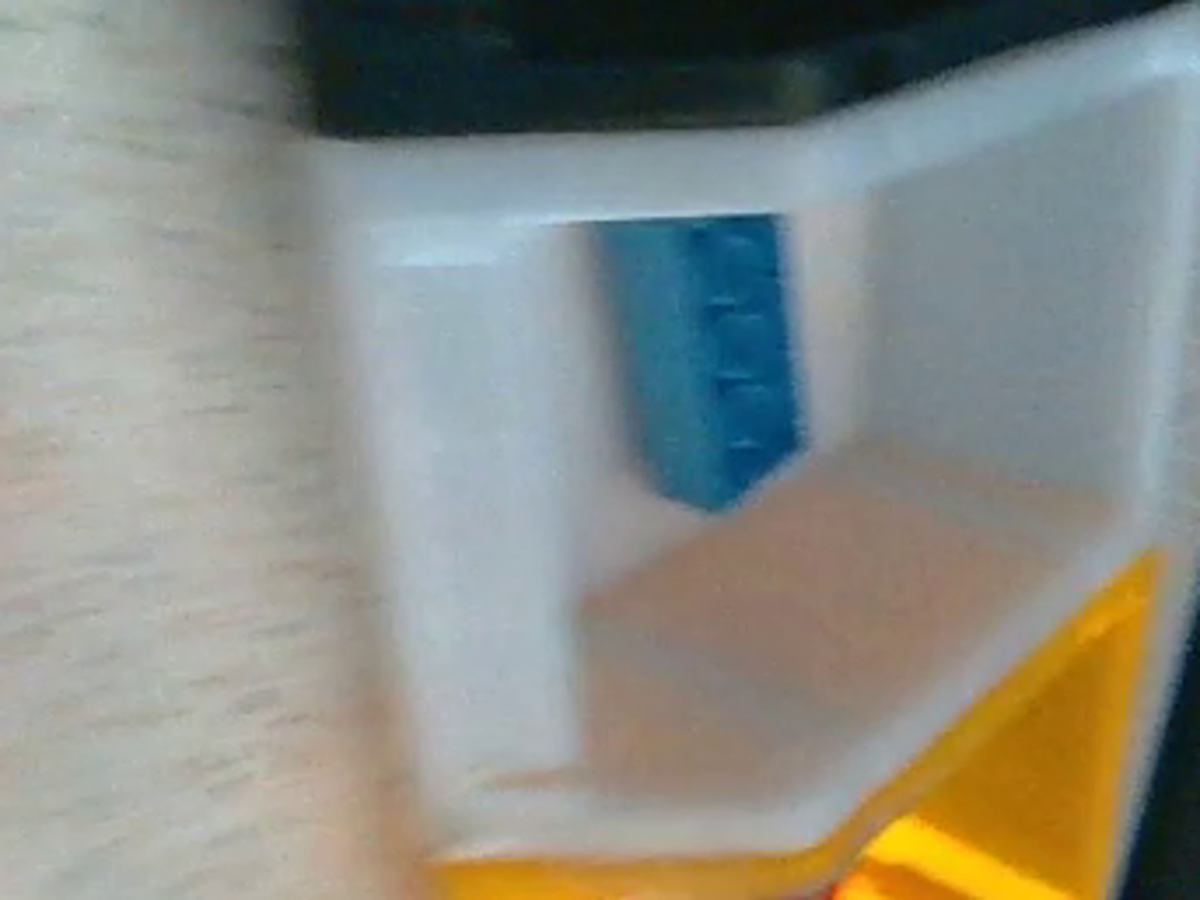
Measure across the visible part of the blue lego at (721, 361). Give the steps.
Real size ≈ 3.4 cm
Opposite edges: (628, 371), (791, 354)
Size in pixels = √((791 − 628)² + (371 − 354)²) = 164 px
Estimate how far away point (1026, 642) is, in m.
0.28
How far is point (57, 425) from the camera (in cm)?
19.3
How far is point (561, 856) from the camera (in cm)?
23.4
